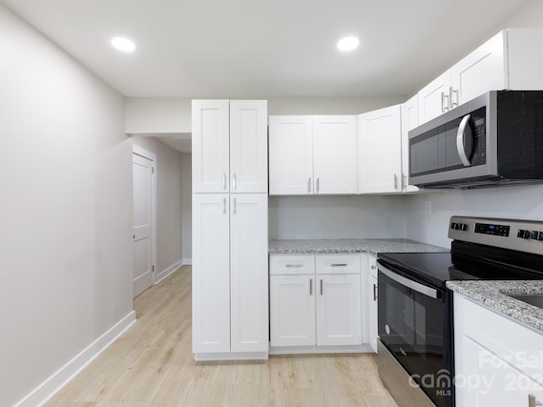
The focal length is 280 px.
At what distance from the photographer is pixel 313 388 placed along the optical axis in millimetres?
2005

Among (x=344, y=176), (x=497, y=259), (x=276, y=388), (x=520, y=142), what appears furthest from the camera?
(x=344, y=176)

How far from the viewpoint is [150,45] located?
80.3 inches

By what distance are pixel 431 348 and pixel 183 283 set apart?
3.97m

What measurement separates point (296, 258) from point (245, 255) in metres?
0.44

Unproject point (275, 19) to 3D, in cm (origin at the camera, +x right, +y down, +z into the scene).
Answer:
(2, -116, 177)

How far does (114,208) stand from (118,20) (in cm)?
170

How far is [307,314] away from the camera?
241 cm

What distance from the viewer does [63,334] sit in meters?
2.09

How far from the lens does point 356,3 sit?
163cm

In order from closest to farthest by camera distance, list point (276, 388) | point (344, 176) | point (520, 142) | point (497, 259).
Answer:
point (520, 142), point (497, 259), point (276, 388), point (344, 176)

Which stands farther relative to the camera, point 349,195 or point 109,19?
point 349,195

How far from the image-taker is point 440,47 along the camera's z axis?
6.88ft

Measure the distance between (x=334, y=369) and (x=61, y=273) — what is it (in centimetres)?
222

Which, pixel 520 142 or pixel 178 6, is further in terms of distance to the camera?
pixel 178 6

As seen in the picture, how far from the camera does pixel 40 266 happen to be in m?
1.89

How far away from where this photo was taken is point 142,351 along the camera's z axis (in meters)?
2.54

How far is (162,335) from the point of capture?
9.35ft

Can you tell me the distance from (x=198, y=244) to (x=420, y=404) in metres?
1.80

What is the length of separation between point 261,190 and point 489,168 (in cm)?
152

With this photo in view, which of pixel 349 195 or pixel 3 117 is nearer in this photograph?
pixel 3 117

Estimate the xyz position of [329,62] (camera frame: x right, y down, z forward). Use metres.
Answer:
(0.48, -1.16, 2.29)

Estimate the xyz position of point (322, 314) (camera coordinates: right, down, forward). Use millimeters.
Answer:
(437, 957, 2415)
